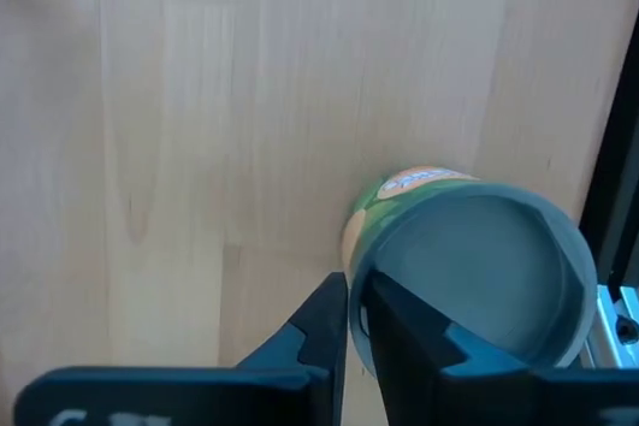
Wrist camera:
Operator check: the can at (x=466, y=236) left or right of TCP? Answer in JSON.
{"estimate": "right"}
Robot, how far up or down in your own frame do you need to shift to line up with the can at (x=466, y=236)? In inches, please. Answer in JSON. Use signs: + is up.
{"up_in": 0.4}
